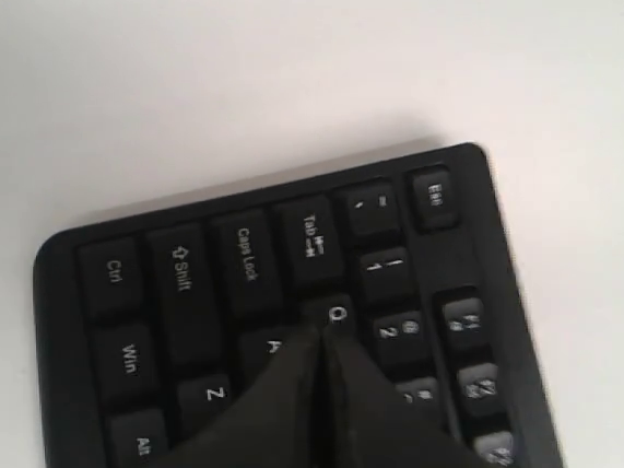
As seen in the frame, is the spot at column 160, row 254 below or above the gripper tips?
Above
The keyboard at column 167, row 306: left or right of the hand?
Left
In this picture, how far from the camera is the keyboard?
Roughly 0.147 m
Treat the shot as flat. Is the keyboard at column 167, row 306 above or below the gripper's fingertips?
Above
